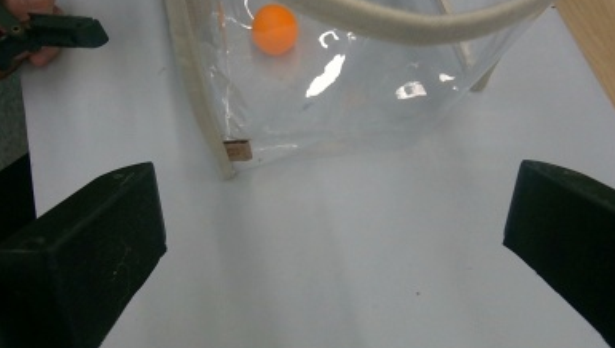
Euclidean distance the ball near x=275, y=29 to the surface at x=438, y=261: 23.7 centimeters
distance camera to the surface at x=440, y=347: 25.5 centimeters
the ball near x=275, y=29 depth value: 30.5 centimeters
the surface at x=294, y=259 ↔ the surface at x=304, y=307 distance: 3.7 centimeters
